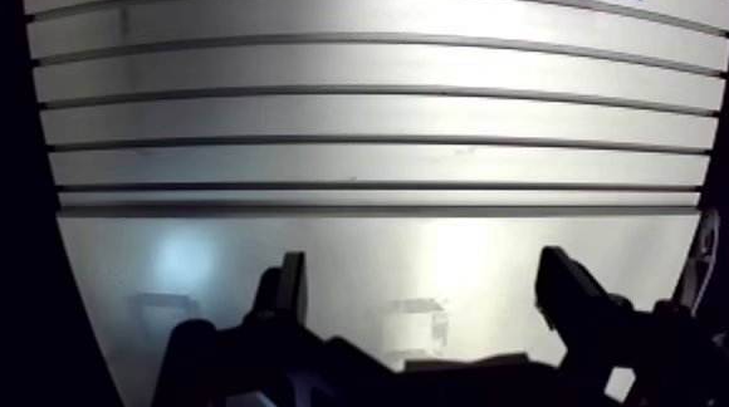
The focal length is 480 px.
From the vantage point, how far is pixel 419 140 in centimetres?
48.0

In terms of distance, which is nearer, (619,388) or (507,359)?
(507,359)

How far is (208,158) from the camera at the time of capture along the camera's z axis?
47.2 centimetres

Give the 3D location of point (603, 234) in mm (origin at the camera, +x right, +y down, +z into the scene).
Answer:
(284, 36, 520)

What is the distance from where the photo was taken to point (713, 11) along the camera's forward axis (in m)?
0.414

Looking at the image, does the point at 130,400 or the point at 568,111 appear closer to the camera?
the point at 568,111

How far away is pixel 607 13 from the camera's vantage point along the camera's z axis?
0.421 meters

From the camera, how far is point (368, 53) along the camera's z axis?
43.5 centimetres

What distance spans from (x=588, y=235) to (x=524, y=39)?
9.39 inches

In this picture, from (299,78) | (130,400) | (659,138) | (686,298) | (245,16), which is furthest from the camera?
(130,400)

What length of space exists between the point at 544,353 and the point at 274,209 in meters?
0.402

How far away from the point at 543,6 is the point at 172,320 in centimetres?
54.3

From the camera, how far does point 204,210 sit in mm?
491

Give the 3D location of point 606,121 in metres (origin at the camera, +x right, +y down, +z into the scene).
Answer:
(0.264, -0.089, 0.472)

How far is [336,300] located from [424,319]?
107 mm

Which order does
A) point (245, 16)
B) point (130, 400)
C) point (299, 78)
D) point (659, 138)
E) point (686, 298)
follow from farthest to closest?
point (130, 400)
point (686, 298)
point (659, 138)
point (299, 78)
point (245, 16)

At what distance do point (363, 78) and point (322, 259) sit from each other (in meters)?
0.196

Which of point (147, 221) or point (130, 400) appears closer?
point (147, 221)

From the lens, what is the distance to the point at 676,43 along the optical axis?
0.433 meters

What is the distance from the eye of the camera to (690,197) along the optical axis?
1.699ft

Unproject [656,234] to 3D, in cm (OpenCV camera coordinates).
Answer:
(36.7, 3.8, 52.4)

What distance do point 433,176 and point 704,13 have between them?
377mm

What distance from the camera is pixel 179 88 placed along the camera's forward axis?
0.438m
